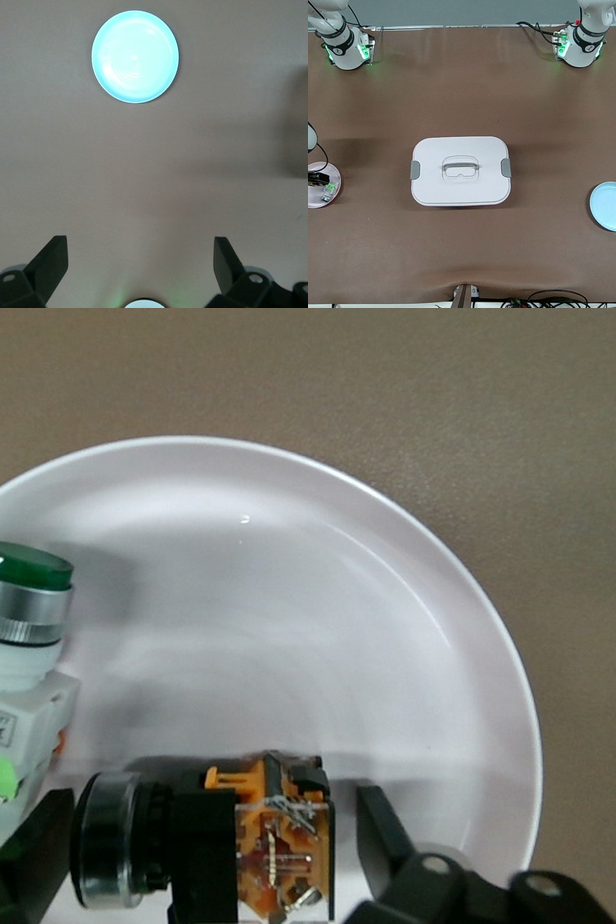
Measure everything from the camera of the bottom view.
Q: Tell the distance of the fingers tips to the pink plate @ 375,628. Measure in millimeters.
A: 77 mm.
